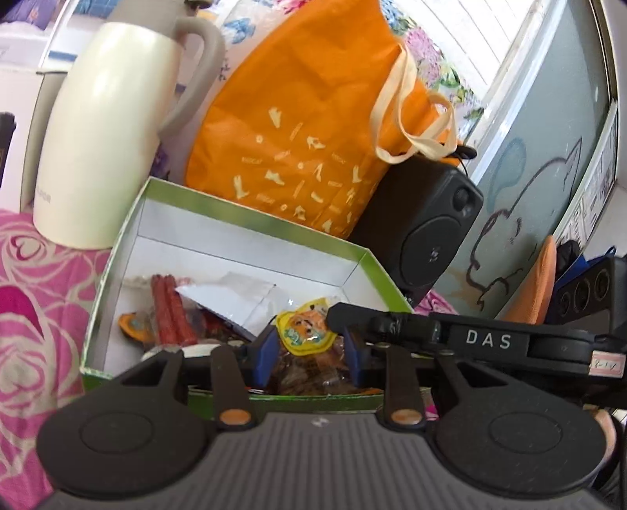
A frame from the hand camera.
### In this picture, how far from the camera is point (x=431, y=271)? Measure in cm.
42.8

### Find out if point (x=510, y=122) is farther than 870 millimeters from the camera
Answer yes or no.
No.

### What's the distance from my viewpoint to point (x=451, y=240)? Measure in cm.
40.7

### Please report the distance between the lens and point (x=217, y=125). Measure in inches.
9.9

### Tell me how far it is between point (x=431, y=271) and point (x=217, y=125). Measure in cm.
35.5

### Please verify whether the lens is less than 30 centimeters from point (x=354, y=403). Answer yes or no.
Yes.

